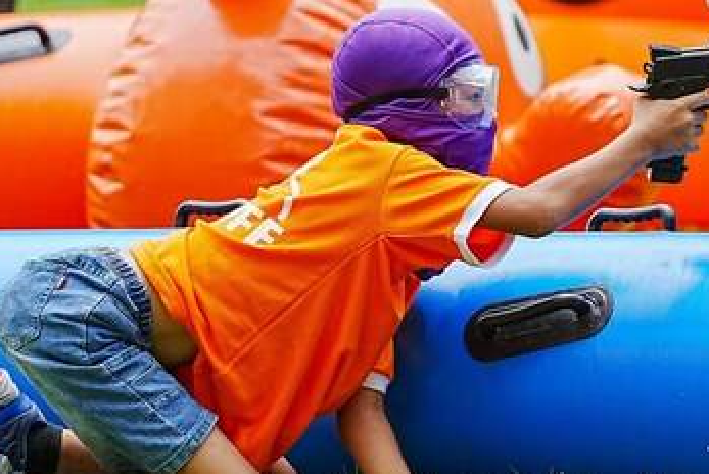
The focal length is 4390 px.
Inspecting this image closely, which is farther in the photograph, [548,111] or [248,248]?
[548,111]

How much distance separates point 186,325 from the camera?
6.24m

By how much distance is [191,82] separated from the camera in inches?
306

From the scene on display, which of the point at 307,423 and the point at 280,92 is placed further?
the point at 280,92

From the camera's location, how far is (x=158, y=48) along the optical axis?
26.1 ft

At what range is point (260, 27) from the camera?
25.7ft

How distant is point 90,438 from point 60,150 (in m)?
2.67

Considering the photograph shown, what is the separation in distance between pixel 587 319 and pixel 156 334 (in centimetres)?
63

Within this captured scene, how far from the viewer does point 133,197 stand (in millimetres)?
7906

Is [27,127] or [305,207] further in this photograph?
[27,127]

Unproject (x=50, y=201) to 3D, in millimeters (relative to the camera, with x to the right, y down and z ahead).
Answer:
(-609, -72, 8801)

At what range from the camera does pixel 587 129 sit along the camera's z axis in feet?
25.3

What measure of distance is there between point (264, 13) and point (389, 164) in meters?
1.81

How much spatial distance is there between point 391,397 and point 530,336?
25 cm

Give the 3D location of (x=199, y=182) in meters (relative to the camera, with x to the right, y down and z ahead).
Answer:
(-0.27, -0.10, 7.73)

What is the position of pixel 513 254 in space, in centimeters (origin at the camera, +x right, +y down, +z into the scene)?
(24, 3, 665)

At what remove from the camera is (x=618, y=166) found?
5963mm

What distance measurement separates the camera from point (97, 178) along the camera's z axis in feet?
26.4

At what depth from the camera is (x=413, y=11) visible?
6.37 metres

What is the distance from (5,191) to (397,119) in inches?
108

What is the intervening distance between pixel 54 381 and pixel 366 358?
462mm
